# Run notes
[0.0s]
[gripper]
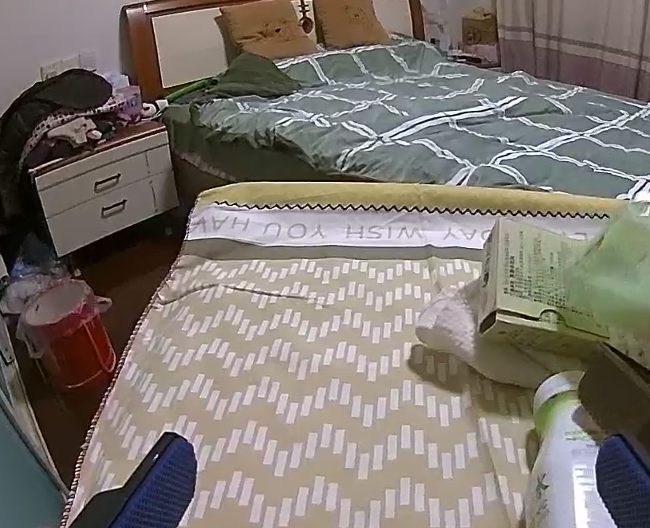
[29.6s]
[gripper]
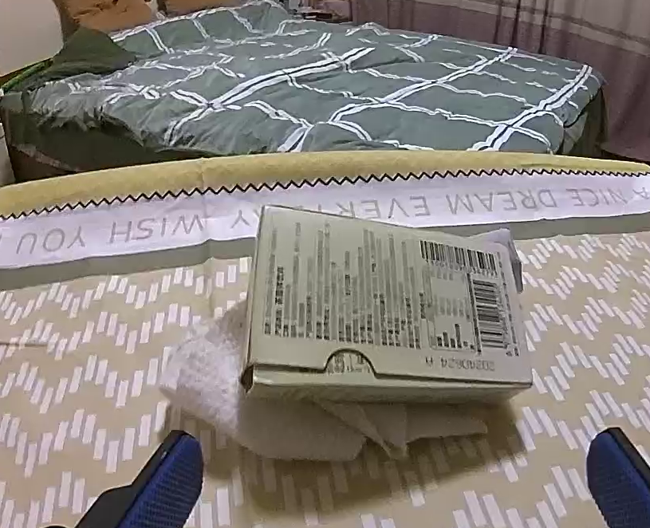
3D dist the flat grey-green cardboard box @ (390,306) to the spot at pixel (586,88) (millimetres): 1776
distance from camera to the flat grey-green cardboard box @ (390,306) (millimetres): 191
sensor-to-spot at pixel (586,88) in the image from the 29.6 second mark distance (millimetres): 1547
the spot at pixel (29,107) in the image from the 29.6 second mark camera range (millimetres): 1412
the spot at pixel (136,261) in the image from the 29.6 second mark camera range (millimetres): 301
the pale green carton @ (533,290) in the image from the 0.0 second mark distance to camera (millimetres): 265
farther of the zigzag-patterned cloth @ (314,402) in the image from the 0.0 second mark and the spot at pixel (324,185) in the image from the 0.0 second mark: spot at pixel (324,185) in the image from the 0.0 second mark
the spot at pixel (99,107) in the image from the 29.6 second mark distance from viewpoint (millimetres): 1208
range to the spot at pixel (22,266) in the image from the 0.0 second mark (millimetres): 1686
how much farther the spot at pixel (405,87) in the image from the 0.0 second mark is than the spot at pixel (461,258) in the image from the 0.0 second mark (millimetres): 1523
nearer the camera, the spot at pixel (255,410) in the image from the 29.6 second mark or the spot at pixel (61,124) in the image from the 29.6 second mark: spot at pixel (255,410) in the image from the 29.6 second mark
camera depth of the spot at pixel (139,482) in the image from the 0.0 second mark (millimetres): 86
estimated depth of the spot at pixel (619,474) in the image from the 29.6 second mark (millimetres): 82
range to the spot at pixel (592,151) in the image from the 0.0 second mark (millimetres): 1211
